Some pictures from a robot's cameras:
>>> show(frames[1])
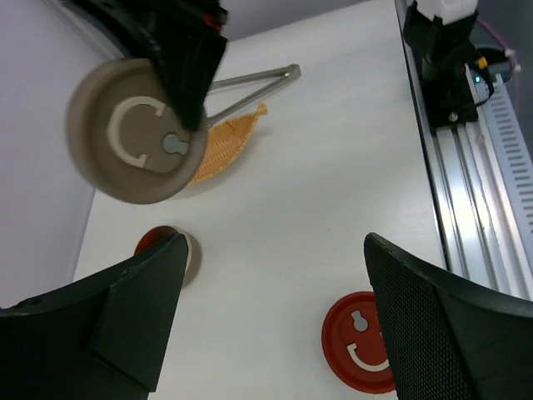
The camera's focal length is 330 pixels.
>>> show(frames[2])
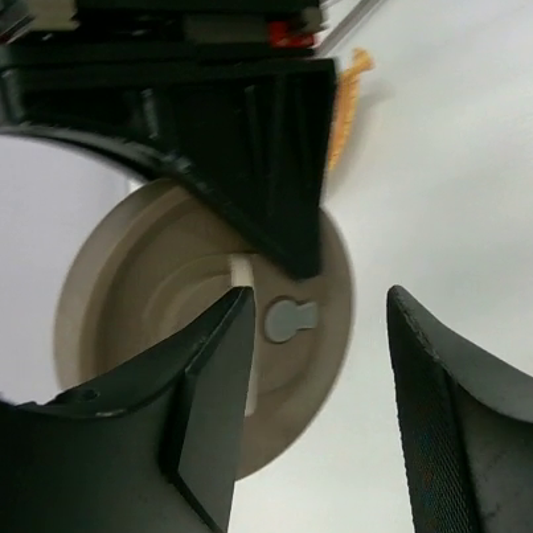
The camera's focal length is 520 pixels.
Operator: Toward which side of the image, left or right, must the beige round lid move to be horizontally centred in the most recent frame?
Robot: right
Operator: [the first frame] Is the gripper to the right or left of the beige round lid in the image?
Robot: right
